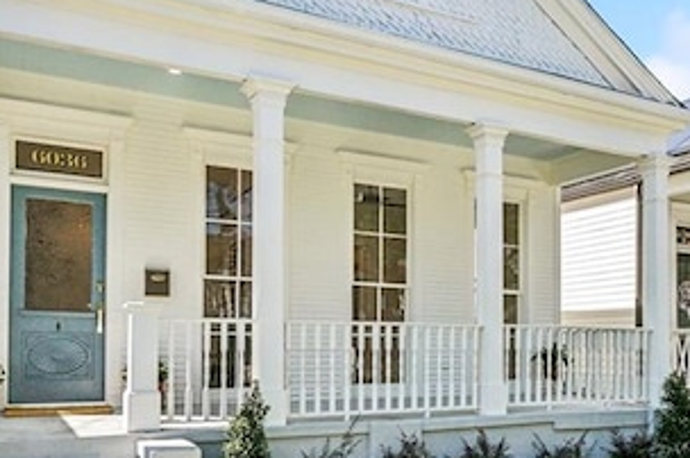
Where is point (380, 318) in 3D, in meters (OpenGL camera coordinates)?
(0.42, -1.00, -9.61)

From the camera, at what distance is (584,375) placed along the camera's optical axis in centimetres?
873

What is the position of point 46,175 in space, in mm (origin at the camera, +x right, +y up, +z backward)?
(-2674, 496, -7975)

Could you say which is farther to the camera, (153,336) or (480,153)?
(480,153)

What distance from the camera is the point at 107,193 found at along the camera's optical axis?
8.17 m

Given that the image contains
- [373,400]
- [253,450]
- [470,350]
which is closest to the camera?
[253,450]

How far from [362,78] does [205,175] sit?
2112 mm

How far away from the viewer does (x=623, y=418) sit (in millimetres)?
8431

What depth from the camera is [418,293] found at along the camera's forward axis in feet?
32.1

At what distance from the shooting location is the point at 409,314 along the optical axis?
978 centimetres

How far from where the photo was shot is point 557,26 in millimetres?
8918

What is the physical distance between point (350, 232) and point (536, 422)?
9.50ft

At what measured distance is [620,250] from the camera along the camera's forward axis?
12.4 meters

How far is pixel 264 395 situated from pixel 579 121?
438 cm

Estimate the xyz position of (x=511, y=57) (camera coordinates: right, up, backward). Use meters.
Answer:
(1.74, 1.78, -8.59)

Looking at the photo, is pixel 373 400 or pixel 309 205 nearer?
pixel 373 400

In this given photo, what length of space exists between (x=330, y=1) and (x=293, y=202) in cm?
231

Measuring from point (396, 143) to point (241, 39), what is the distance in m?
3.18

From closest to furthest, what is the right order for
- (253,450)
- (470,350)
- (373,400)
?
(253,450) → (373,400) → (470,350)

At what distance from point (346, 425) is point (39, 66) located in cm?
394

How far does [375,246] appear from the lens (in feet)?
31.7

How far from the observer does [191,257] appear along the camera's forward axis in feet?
27.9

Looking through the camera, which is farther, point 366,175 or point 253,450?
point 366,175
